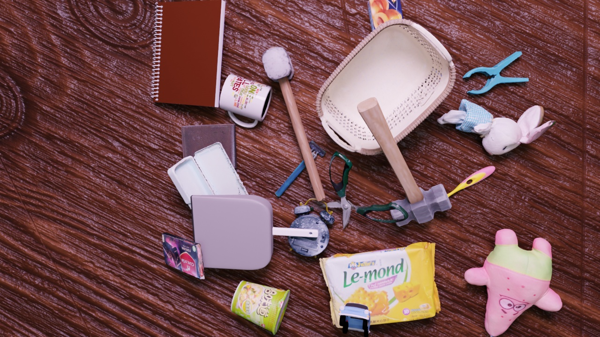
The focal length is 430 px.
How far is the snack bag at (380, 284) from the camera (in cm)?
92.3
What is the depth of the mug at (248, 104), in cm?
90.6
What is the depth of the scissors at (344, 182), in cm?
87.2
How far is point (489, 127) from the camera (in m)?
0.81
